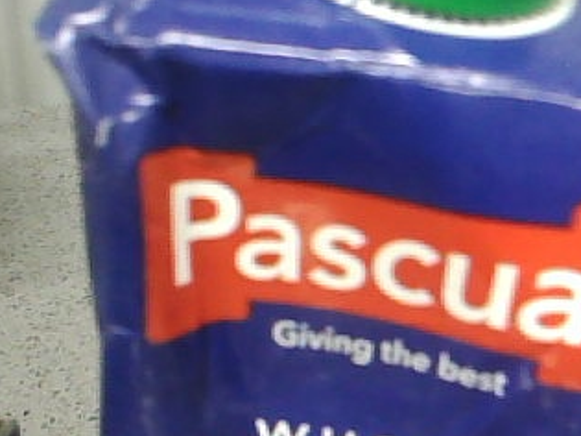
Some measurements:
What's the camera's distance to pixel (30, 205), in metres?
Its depth is about 0.426 metres.

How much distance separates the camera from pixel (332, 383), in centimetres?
9.5 centimetres, roughly.

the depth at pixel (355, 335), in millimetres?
Maybe 92 millimetres.

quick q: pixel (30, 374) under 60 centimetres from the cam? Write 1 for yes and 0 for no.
1

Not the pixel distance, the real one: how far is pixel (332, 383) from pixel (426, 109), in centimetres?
Estimated: 3.2 centimetres.

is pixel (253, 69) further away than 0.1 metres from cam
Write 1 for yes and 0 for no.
0

